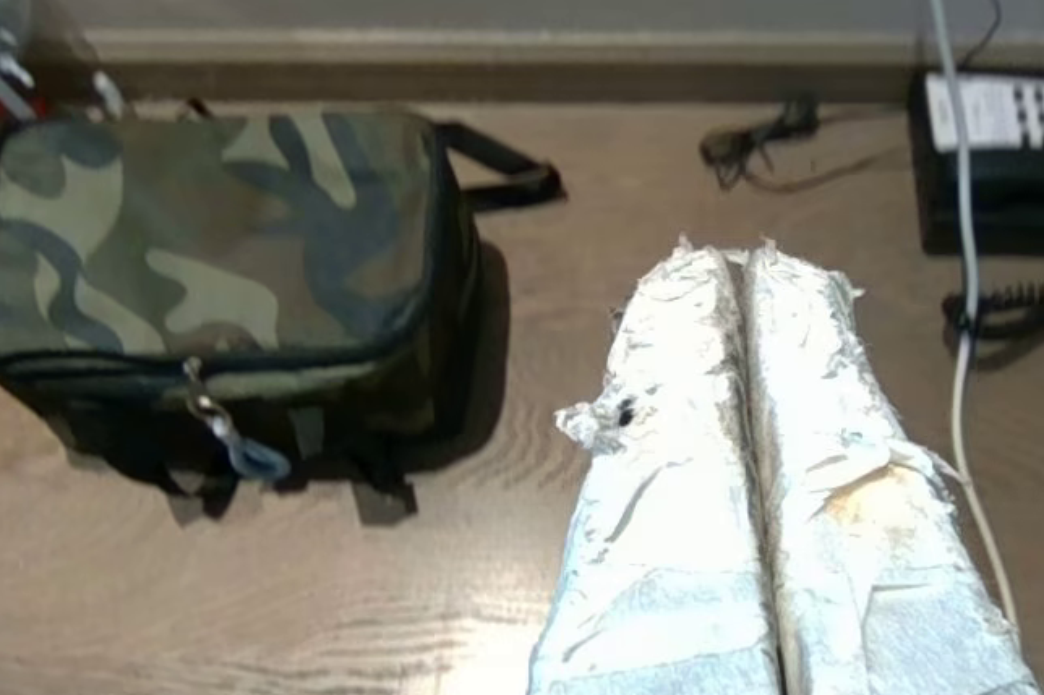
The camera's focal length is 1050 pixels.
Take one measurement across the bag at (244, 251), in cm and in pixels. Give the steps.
True span ≈ 29.9 cm
Opposite edges: (150, 483), (302, 111)
Apparent span = sqrt((302 - 150)^2 + (483 - 111)^2) = 402 px
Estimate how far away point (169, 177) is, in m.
0.709
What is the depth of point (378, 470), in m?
0.760
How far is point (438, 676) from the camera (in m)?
0.726
